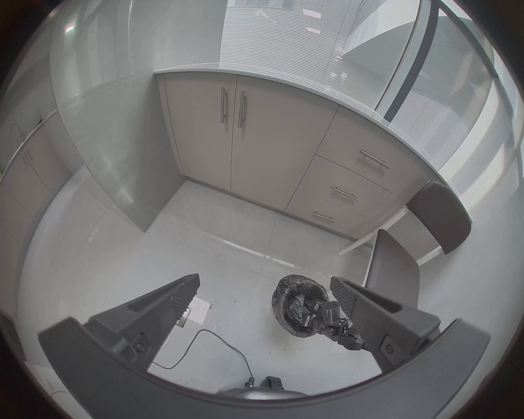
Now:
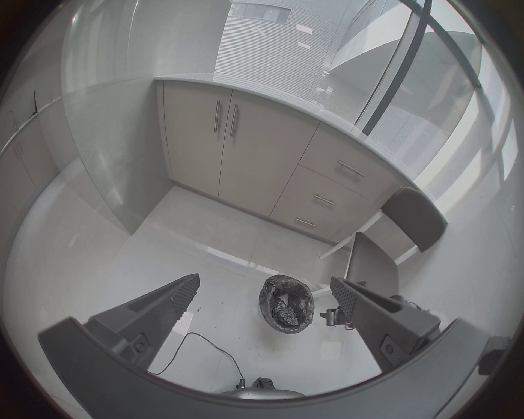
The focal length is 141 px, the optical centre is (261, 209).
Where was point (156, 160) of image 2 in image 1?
[165, 156]
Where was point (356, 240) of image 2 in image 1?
[379, 238]
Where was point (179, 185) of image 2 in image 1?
[191, 179]
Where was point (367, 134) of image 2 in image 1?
[389, 120]
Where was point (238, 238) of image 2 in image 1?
[252, 233]
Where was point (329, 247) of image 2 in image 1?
[348, 243]
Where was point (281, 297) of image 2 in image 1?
[296, 296]
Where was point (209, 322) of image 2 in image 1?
[221, 319]
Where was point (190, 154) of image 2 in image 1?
[199, 147]
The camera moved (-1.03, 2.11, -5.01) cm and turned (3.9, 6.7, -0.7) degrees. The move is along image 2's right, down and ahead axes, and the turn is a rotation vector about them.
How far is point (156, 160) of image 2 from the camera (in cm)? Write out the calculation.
Same point in image 1: (165, 156)
Lens distortion: too large to triangulate
Depth ≈ 72.2 cm
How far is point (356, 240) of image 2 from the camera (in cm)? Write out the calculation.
Same point in image 1: (379, 238)
Lens distortion: too large to triangulate
Depth ≈ 63.5 cm
